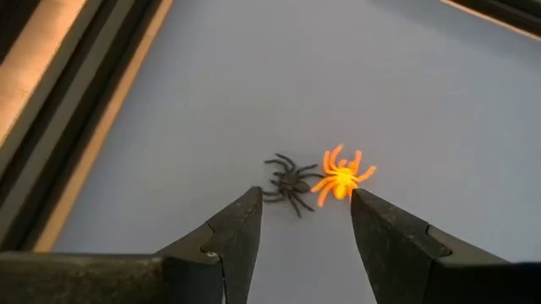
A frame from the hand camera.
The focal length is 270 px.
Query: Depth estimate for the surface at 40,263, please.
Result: 36 mm
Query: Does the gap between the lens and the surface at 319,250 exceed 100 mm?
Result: Yes
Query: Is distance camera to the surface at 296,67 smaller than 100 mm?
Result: No
